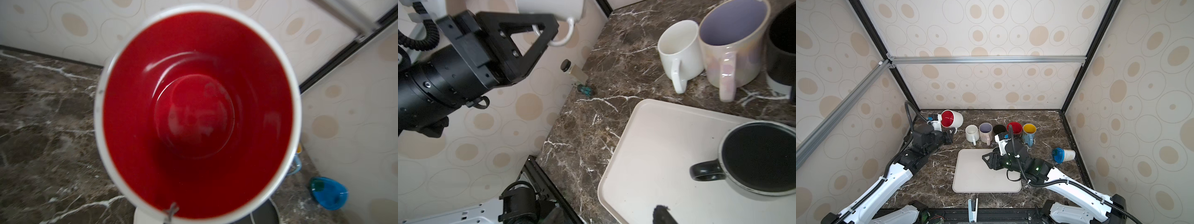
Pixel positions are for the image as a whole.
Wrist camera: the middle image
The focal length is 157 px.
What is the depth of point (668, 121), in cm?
35.5
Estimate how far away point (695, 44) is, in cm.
29.5
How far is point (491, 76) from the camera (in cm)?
16.0
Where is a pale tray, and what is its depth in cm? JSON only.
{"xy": [676, 136], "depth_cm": 33.4}
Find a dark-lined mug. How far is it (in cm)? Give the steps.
Pixel: (765, 159)
Opposite edges: (748, 190), (763, 120)
Size in the image = √((763 - 748)² + (190 - 120)²) = 72 px
Real size ≈ 7.8 cm
Distance = focal length · real size / size in the image = 157 · 7.8 / 72 = 17.0 cm
